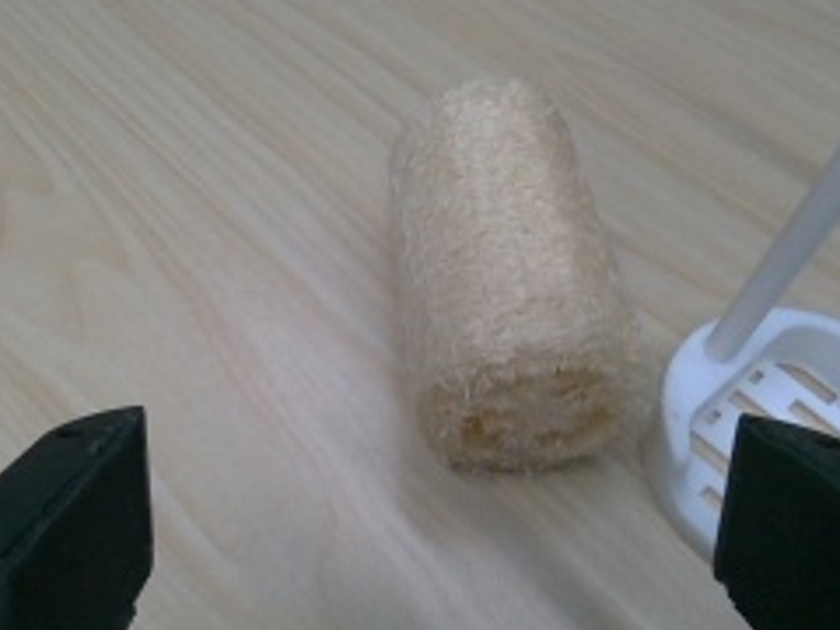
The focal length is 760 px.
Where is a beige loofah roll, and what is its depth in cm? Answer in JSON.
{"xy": [516, 316], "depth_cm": 13.8}
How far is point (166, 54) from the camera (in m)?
0.25
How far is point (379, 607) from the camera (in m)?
0.16
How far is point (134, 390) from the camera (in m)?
0.18
